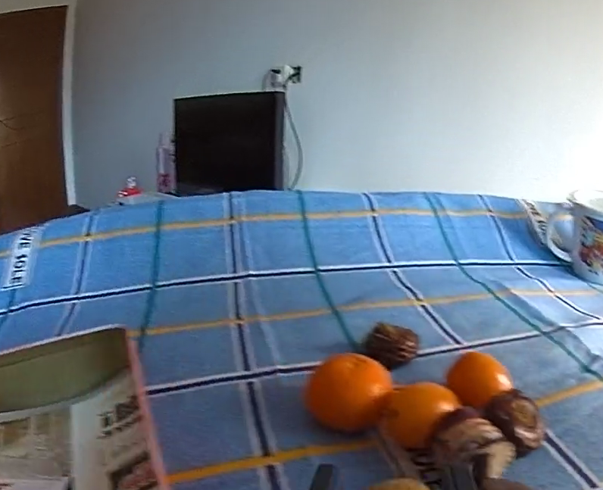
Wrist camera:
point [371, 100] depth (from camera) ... 61.9 inches.
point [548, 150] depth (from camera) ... 45.8 inches.
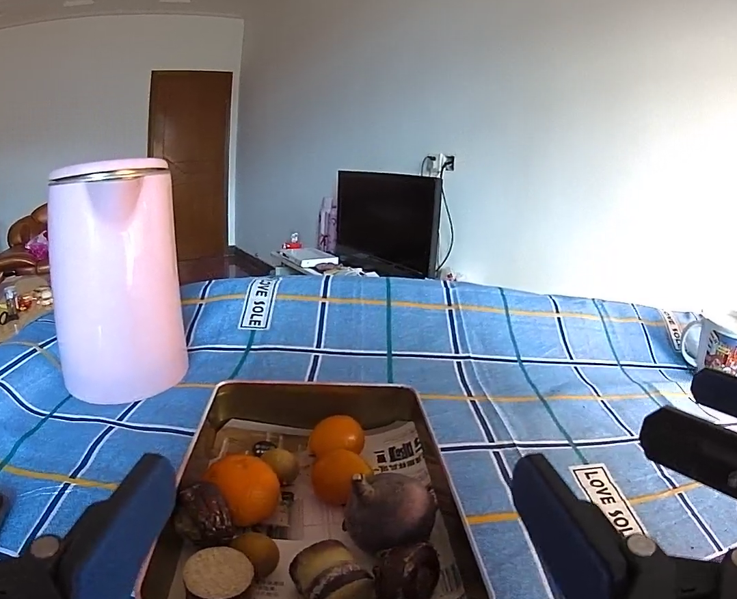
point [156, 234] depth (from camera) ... 13.0 inches.
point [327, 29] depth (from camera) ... 98.0 inches.
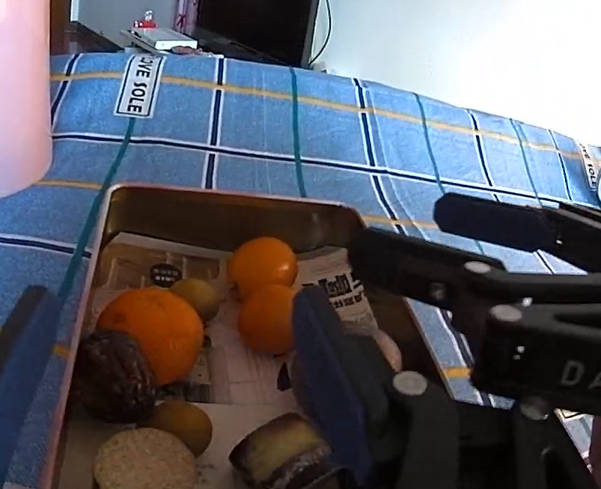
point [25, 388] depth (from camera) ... 3.1 inches.
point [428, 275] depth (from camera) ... 5.2 inches.
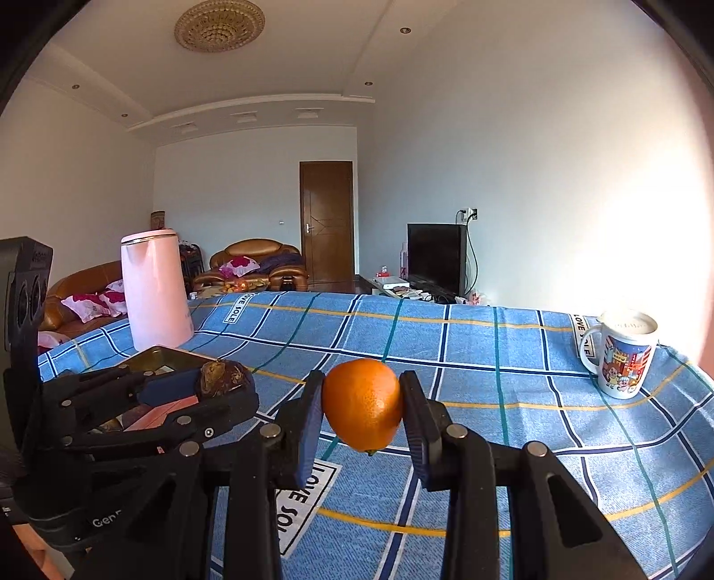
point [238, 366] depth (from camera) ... 5.7 inches.
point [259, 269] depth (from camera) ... 134.8 inches.
